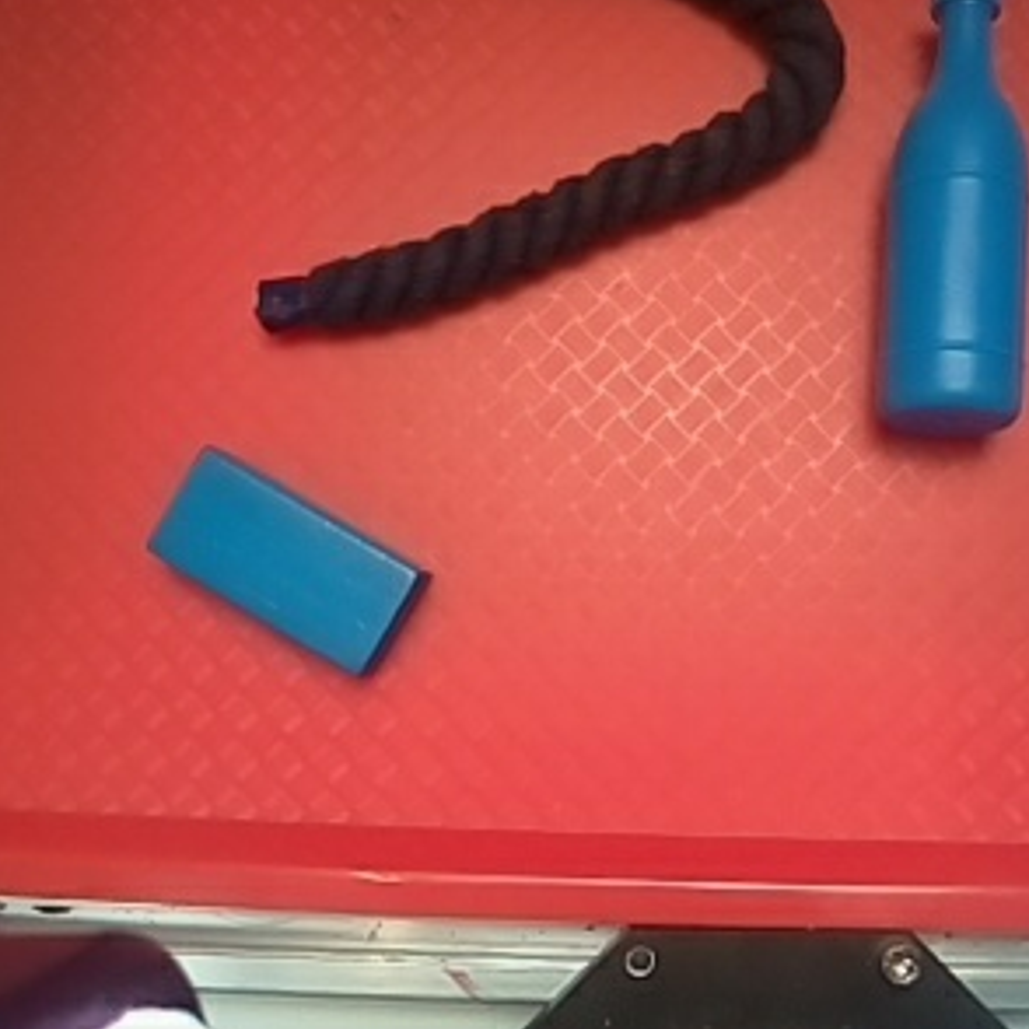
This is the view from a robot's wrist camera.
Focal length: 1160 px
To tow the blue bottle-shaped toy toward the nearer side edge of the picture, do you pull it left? no
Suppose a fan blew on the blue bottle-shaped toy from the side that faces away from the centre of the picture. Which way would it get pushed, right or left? left
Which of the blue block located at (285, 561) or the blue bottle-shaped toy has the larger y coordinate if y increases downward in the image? the blue block
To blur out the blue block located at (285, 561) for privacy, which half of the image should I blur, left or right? left
